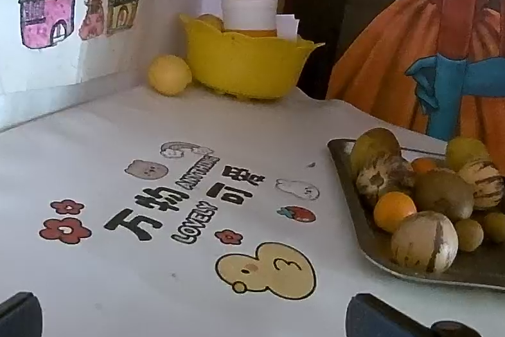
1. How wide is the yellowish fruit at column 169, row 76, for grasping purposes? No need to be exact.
about 6 cm
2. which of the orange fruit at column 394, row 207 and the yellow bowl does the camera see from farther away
the yellow bowl
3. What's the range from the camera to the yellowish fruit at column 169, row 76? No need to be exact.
about 62 cm
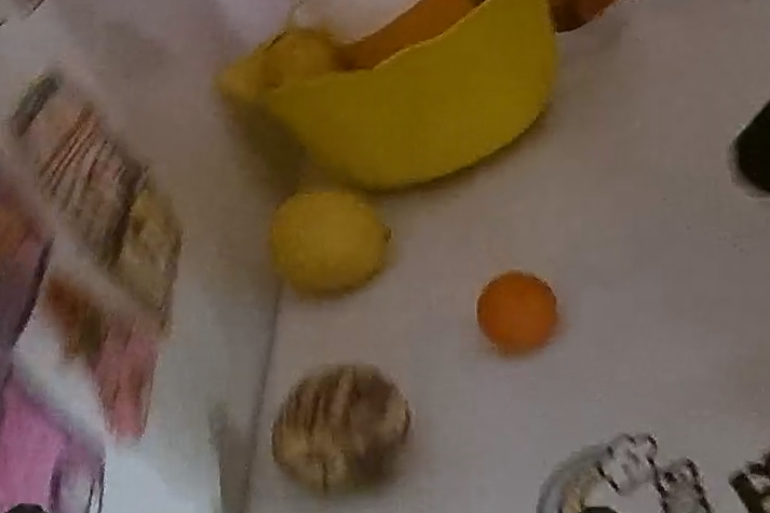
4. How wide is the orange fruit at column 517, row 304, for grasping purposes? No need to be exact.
about 3 cm
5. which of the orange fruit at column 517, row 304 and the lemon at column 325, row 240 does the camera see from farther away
the lemon
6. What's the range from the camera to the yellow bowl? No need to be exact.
about 41 cm
